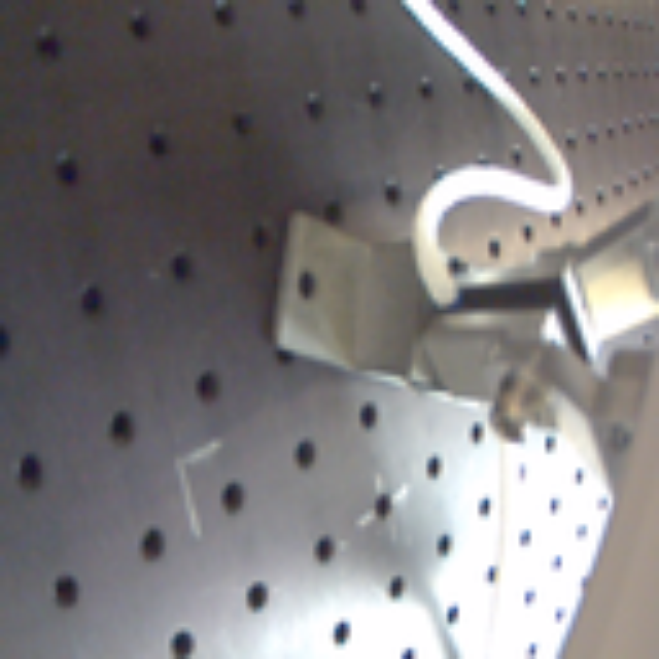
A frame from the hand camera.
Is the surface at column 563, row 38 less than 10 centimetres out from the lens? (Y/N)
N
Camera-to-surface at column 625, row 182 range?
About 28.1 centimetres
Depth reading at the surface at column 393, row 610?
About 18.1 centimetres
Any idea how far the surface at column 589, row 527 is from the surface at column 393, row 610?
About 14.3 centimetres
